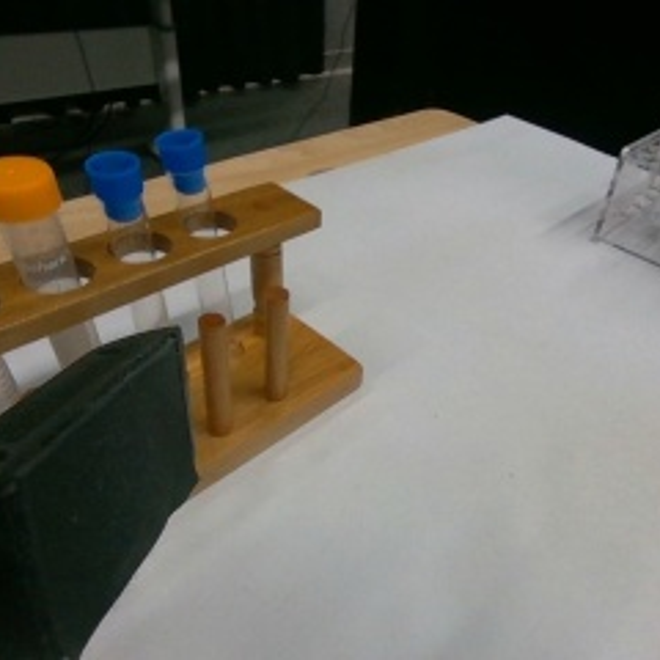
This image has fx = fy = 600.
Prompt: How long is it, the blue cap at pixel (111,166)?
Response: 2.2 centimeters.

